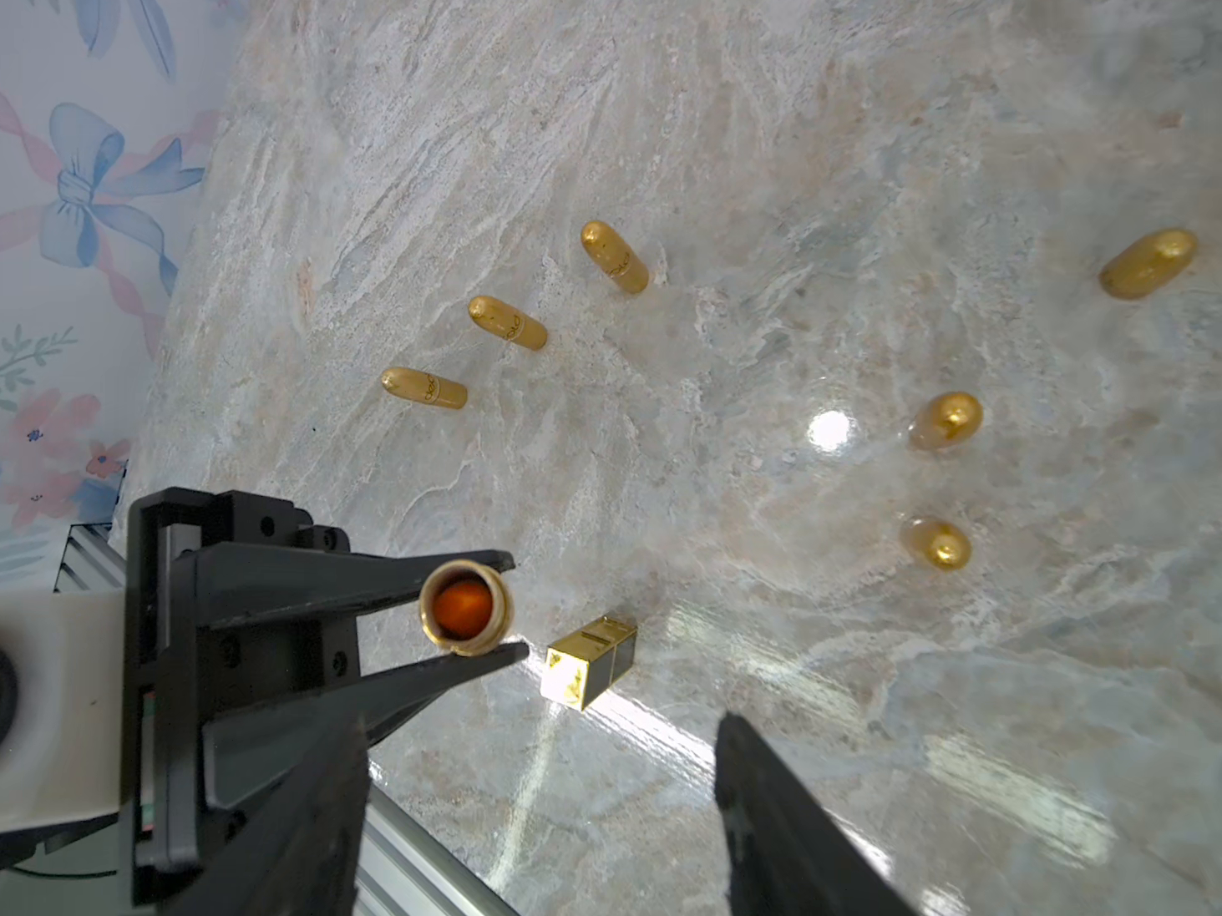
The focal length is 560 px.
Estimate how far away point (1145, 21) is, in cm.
25.6
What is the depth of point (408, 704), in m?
0.15
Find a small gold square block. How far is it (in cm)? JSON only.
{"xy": [592, 657], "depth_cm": 27.7}
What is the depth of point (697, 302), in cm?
33.7
